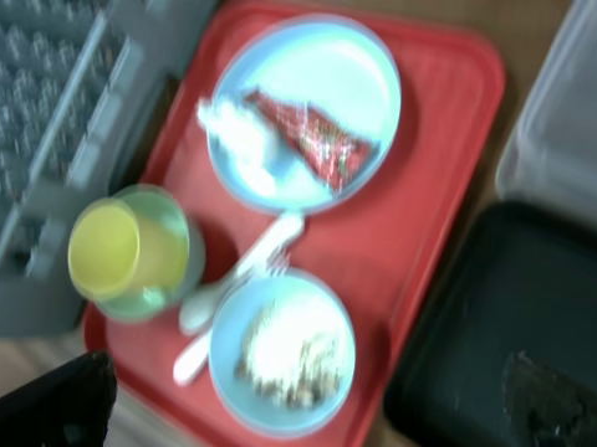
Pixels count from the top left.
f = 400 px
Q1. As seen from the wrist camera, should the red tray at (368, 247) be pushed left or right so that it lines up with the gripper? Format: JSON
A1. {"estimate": "left"}

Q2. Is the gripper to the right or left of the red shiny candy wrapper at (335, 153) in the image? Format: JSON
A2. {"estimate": "left"}

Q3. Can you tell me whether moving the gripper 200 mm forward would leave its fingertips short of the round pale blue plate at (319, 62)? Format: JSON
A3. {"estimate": true}

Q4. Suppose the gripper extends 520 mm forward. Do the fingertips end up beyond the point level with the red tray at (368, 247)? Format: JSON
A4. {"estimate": true}

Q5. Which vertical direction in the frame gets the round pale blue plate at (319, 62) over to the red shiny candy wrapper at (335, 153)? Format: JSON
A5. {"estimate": "down"}

